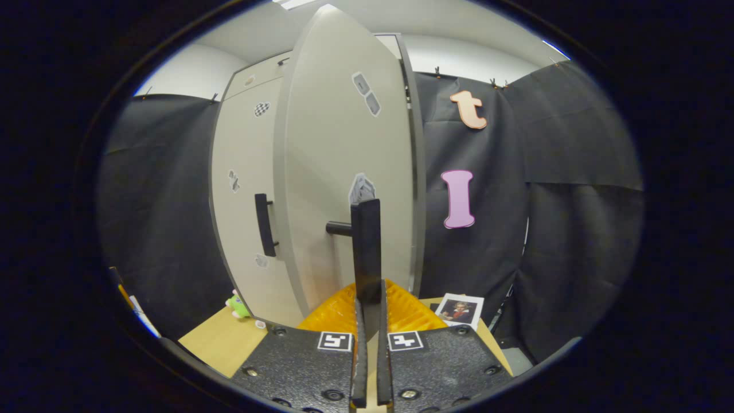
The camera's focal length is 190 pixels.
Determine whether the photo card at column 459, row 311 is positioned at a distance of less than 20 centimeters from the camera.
Nope.
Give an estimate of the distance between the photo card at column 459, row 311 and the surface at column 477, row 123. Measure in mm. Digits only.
991
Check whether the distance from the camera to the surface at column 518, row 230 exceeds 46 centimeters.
Yep.
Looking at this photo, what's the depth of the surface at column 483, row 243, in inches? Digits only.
32.4
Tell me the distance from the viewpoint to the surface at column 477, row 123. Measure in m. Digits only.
0.741
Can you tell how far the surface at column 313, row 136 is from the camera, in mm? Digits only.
135
